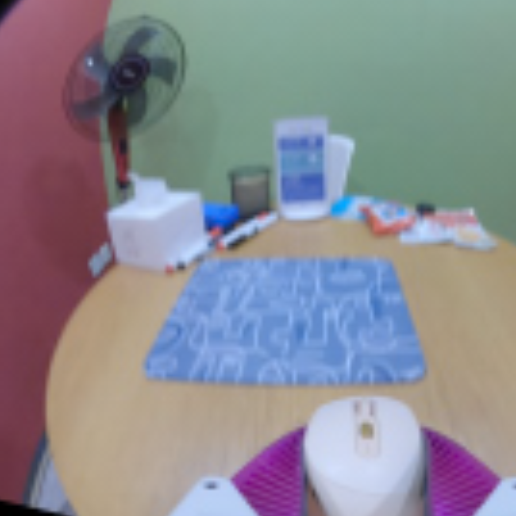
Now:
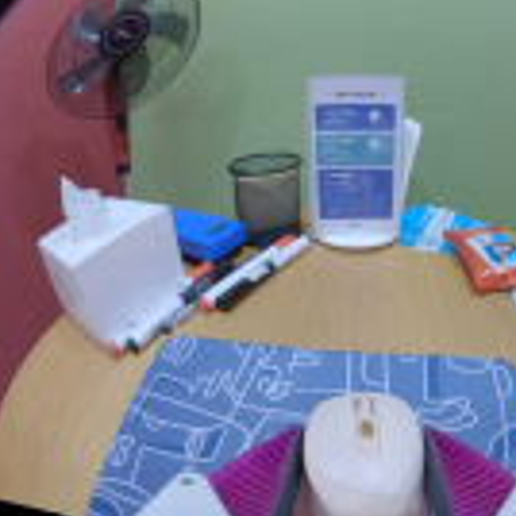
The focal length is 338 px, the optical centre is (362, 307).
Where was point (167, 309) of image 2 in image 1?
[199, 249]
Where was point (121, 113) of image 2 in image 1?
[123, 138]
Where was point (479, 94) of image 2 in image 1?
[406, 111]
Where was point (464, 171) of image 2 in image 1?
[397, 175]
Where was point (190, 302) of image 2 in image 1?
[212, 245]
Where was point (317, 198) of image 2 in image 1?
[281, 191]
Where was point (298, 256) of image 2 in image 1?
[271, 225]
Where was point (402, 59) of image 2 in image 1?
[343, 88]
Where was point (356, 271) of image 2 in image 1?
[305, 230]
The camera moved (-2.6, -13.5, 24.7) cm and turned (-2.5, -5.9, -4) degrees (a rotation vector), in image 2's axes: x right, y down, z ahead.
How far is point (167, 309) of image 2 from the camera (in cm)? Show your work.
Same point in image 1: (199, 249)
Lens distortion: too large to triangulate
Depth by eye ≈ 27.3 cm
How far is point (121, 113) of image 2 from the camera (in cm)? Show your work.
Same point in image 1: (123, 138)
Lens distortion: too large to triangulate
Depth by eye ≈ 59.9 cm
